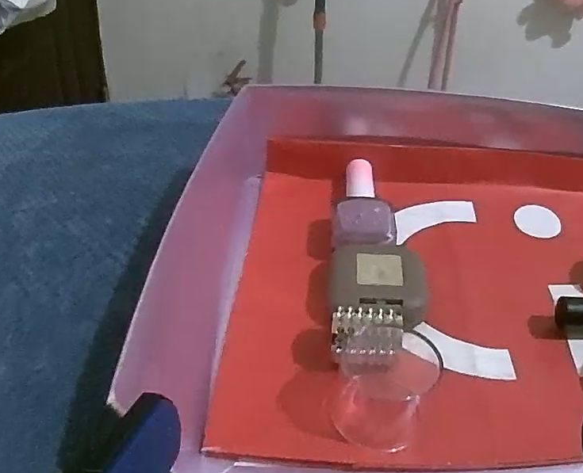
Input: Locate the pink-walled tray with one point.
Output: (193, 199)
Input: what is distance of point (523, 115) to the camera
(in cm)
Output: 28.5 cm
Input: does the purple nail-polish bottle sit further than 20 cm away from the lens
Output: Yes
